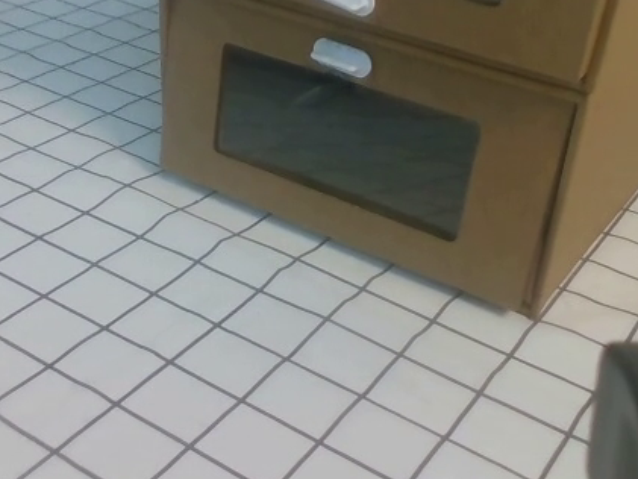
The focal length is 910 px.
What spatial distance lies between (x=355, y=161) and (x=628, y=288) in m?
0.180

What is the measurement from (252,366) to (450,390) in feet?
0.339

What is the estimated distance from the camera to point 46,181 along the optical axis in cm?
63.1

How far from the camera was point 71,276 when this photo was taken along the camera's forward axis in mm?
538

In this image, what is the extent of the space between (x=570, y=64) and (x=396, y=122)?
109 millimetres

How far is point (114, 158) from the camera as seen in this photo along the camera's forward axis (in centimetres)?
66.2

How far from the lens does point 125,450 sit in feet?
1.396

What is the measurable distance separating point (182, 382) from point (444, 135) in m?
0.191

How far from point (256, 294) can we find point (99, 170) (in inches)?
7.31

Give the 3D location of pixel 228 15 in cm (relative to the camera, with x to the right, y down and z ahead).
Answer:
(-5.5, -13.5, 55.2)

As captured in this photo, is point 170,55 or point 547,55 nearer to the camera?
point 547,55

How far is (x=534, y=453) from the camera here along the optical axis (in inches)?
17.19

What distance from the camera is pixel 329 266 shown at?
1.827 feet

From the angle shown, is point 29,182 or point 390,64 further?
point 29,182

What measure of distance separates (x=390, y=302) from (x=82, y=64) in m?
0.419

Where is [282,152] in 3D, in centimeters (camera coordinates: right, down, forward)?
(-2.3, -5.5, 57.0)

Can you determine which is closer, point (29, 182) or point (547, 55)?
point (547, 55)

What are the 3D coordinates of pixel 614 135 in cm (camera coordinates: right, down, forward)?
(16.7, -5.9, 52.0)

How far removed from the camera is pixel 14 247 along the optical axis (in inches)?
22.08

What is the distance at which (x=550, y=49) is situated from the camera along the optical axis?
43.7cm

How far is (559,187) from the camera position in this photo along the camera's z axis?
0.477m
